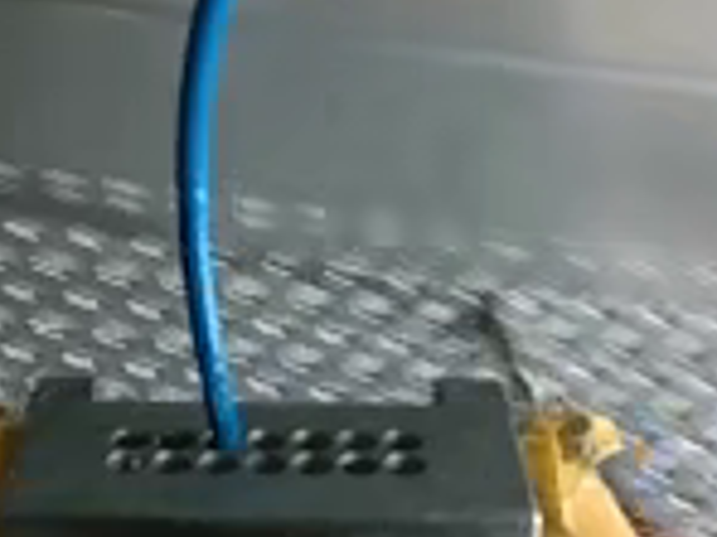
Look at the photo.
**Question:** Please report the distance between the lens and point <622, 70>. Tell me briefly.
**Answer:** Somewhere near 44.3 centimetres.

**Question:** Find the real distance, not the image one, between point <31, 113> and point <540, 21>. Answer in a sentence.
**Answer:** I get 15.5 centimetres.

**Question:** How far is point <75, 21> from me, looking through this camera? Answer in a sentence.
**Answer:** I'd estimate 43.4 centimetres.

**Question:** Check whether the distance from the camera to point <133, 70> is below 80 centimetres. Yes or no?
**Answer:** Yes

**Question:** I'd like to know the distance between point <75, 21> and point <142, 360>. Tell me briefly.
**Answer:** 10.8 centimetres

**Question:** How much distance separates the camera from point <142, 360>? Tell me briefly.
**Answer:** 46.3 centimetres from the camera.

**Question:** Determine the distance from point <351, 224> to point <622, 70>. Tell me briefly.
**Answer:** Approximately 9.2 centimetres.

